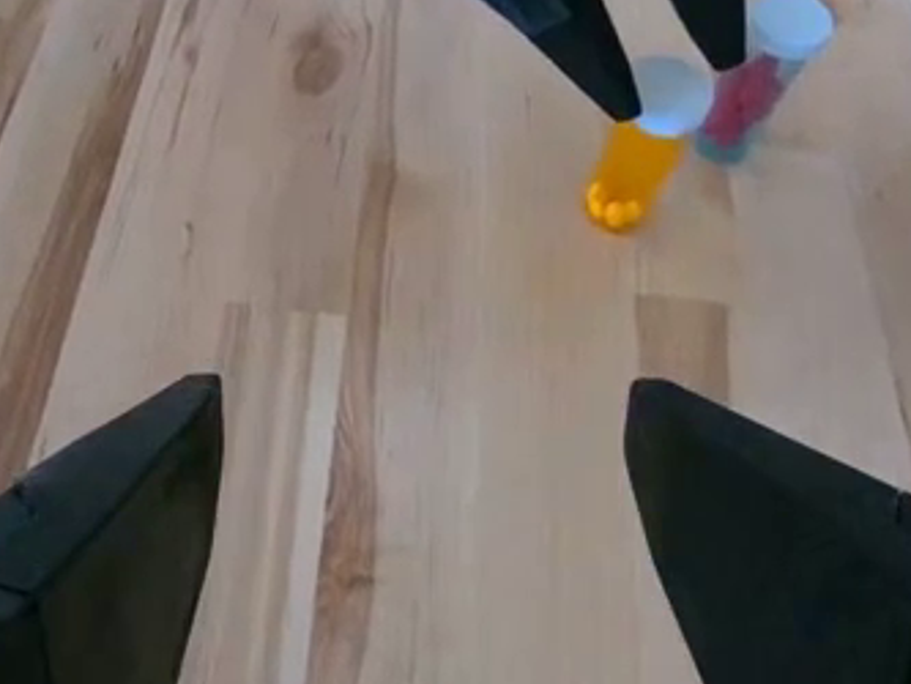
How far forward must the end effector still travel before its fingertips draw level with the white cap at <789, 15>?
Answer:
195 mm
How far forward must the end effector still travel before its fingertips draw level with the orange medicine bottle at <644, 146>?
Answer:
167 mm
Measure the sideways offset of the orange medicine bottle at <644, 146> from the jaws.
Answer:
Right 74 mm
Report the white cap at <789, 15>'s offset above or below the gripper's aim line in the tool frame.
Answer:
Up 35 mm
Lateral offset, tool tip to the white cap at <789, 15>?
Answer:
Right 125 mm
